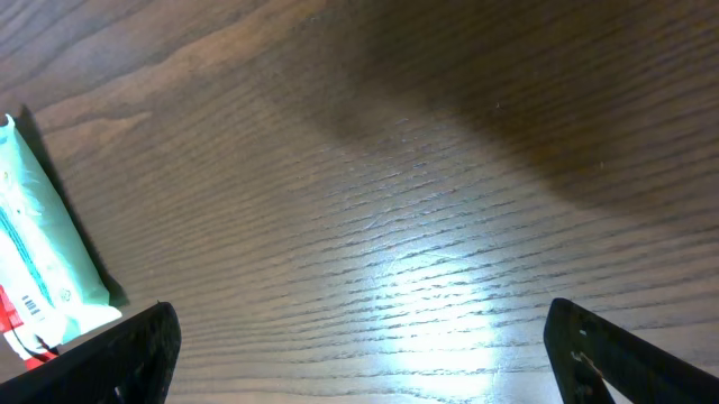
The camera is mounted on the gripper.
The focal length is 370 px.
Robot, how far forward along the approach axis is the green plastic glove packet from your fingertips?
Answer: 101 millimetres
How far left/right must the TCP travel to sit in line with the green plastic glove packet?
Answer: left: 181 millimetres
